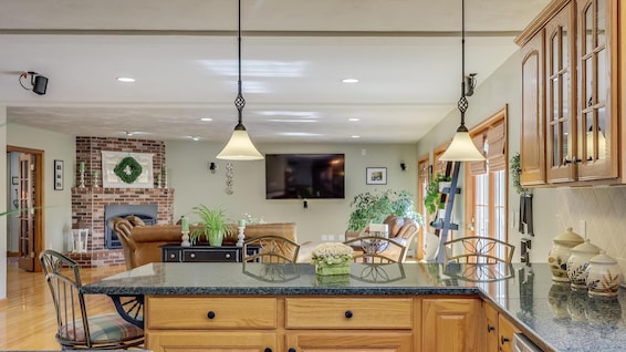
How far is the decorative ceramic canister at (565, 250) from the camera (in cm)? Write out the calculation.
Edges: (572, 229), (553, 280)
Actual span ≈ 24.9 cm
Span in pixels = √((572 - 553)² + (280 - 229)²) = 54 px
Focal length ≈ 570 px
Distance from the camera = focal length · actual span / span in pixels = 570 · 24.9 / 54 = 262.8 cm
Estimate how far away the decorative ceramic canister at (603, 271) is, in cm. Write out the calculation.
Edges: (601, 250), (601, 296)
Actual span ≈ 17.5 cm
Span in pixels = 296 - 250 = 46 px
Distance from the camera = focal length · actual span / span in pixels = 570 · 17.5 / 46 = 216.8 cm
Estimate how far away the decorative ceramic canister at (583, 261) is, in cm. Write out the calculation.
Edges: (590, 241), (571, 287)
Actual span ≈ 20.5 cm
Span in pixels = √((590 - 571)² + (287 - 241)²) = 50 px
Distance from the camera = focal length · actual span / span in pixels = 570 · 20.5 / 50 = 233.7 cm
